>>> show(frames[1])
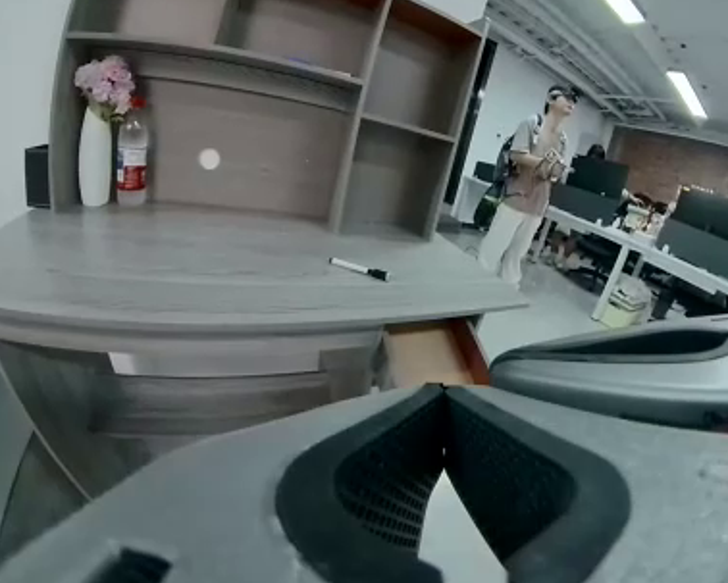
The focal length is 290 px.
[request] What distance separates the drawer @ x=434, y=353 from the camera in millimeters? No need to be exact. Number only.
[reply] 552
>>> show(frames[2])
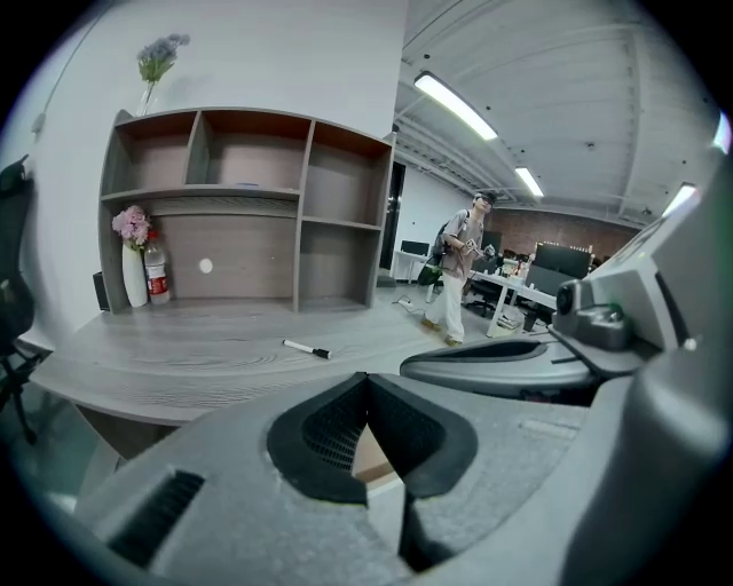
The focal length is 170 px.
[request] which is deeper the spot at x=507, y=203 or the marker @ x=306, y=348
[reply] spot at x=507, y=203
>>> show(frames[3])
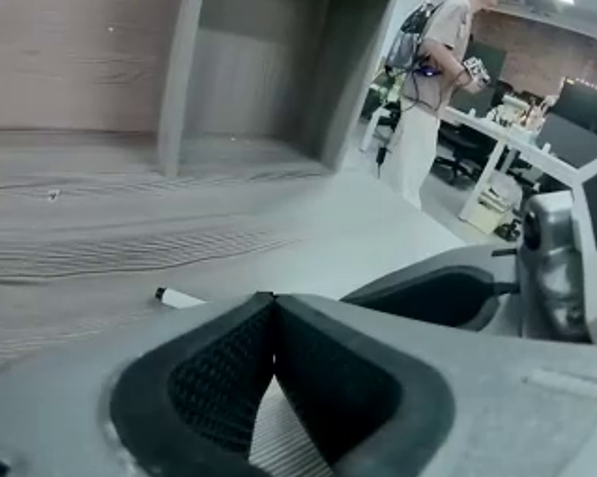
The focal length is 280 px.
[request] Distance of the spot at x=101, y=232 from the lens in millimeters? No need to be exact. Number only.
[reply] 202
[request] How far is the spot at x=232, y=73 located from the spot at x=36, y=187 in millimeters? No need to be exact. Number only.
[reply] 299
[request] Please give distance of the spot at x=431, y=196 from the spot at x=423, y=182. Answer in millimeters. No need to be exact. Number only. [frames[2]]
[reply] 376
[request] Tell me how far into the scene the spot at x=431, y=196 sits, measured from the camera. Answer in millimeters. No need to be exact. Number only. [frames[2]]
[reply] 3655
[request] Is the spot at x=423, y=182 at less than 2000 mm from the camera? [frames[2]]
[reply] No
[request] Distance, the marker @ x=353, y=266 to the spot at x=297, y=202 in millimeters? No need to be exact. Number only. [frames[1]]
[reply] 319
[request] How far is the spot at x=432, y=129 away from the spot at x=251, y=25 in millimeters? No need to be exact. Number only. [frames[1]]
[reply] 522
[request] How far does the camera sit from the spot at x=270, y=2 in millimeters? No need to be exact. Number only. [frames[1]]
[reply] 473
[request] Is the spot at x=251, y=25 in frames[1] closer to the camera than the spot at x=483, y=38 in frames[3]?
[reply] Yes
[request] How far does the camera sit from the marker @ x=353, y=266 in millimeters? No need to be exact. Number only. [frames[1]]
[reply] 523
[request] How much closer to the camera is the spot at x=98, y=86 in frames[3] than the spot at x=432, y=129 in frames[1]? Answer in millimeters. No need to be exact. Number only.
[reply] 434
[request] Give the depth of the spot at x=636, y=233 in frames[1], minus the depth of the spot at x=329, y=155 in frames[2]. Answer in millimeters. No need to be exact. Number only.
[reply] 1060
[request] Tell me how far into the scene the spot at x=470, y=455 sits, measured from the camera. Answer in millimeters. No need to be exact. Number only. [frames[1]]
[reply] 89
